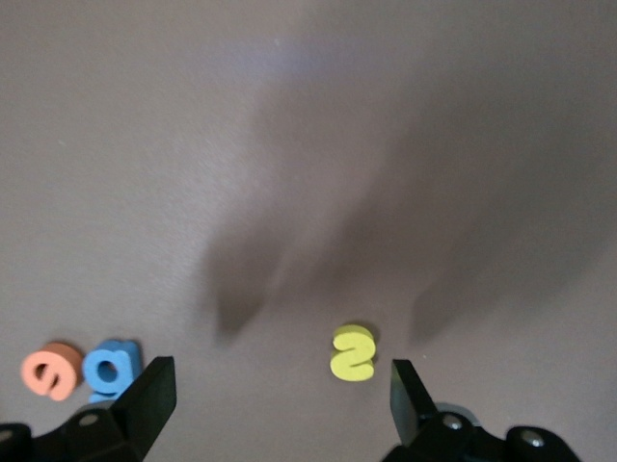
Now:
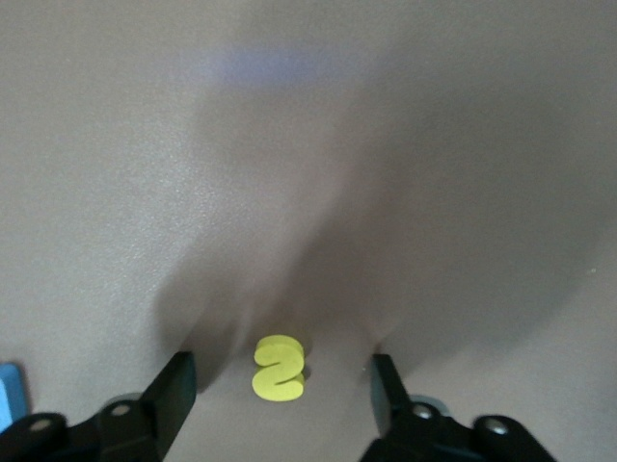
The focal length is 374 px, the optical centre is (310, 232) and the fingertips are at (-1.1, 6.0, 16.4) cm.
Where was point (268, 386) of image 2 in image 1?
[344, 368]
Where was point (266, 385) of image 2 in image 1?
[342, 367]
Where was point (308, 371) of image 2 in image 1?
[377, 355]
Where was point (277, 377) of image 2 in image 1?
[352, 360]
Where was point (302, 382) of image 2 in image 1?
[372, 365]
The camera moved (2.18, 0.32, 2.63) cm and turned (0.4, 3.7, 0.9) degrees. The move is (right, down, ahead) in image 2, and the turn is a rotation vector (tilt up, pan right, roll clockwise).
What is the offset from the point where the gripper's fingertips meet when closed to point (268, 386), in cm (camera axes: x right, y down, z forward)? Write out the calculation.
Same point in image 1: (344, 368)
Lens distortion: small
Without the rotation = (344, 368) rotated by (-0.4, -3.7, -0.9) degrees = (322, 370)
Disparity in x = 322 - 268 = 54 px
Pixels from centre = 322 - 310 = 12 px
Depth = (focal length * move right - pixels from centre * move ahead) / disparity = (374 * 2.18 - 12 * 2.63) / 54 = (815.32 - 31.56) / 54 = 783.76 / 54 = 14.5 cm
Right of the camera = (x - centre x) * depth / focal length = (268 - 310) * 14.5 / 374 = -1.6 cm
Down from the camera = (y - centre y) * depth / focal length = (386 - 232) * 14.5 / 374 = 6.0 cm
From the fingertips = (right, down, depth) - fingertips = (-1.6, 6.0, 14.5) - (-1.1, 6.0, 16.4) = (-0.5, 0.0, -1.9) cm
If I closed now, would that point be between the fingertips? yes
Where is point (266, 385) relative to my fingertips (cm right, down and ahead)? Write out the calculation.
Same point in image 1: (342, 367)
Lens distortion: small
Without the rotation = (342, 367) rotated by (-0.4, -3.7, -0.9) degrees = (320, 369)
Disparity in x = 320 - 266 = 54 px
Pixels from centre = 320 - 310 = 10 px
Depth = (focal length * move right - pixels from centre * move ahead) / disparity = (374 * 2.18 - 10 * 2.63) / 54 = (815.32 - 26.3) / 54 = 789.02 / 54 = 14.6 cm
Right of the camera = (x - centre x) * depth / focal length = (266 - 310) * 14.6 / 374 = -1.7 cm
Down from the camera = (y - centre y) * depth / focal length = (385 - 232) * 14.6 / 374 = 6.0 cm
From the fingertips = (right, down, depth) - fingertips = (-1.7, 6.0, 14.6) - (-1.1, 6.0, 16.4) = (-0.6, 0.0, -1.8) cm
If I closed now, would that point be between the fingertips? yes
